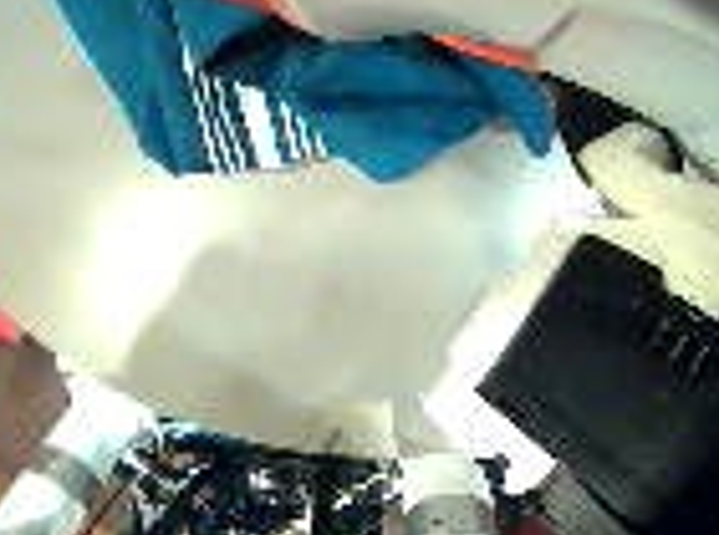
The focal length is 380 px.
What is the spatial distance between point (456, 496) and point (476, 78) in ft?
1.11

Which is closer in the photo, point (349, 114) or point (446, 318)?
point (349, 114)

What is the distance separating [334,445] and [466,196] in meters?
0.27

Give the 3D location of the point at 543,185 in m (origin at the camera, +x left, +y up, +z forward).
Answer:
(-0.122, 0.059, 0.255)

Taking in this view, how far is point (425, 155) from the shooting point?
231 mm

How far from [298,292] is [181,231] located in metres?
0.10

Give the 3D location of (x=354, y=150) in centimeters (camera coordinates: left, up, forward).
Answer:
(0.2, 6.8, 22.9)

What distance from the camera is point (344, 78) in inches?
7.02

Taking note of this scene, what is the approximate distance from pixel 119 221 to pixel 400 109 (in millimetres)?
225

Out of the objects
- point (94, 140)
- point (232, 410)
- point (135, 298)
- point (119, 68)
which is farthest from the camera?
point (232, 410)

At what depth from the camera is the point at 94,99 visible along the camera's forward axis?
9.66 inches

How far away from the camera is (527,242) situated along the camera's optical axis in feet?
0.89

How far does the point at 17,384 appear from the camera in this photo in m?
1.46

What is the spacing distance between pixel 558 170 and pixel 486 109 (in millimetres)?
72

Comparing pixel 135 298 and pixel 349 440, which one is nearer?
pixel 135 298

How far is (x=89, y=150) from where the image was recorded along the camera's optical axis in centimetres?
26.1

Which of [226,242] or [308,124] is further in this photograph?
[226,242]

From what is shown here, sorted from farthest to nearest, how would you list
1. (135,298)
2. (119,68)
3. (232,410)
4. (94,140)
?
(232,410) → (135,298) → (94,140) → (119,68)

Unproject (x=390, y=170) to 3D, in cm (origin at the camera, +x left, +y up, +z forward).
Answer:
(-1.8, 5.8, 23.4)

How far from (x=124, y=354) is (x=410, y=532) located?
13.24 inches

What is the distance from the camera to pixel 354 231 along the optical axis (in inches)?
10.96

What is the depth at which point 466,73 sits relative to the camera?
19.3cm

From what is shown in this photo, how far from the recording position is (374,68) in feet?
0.58
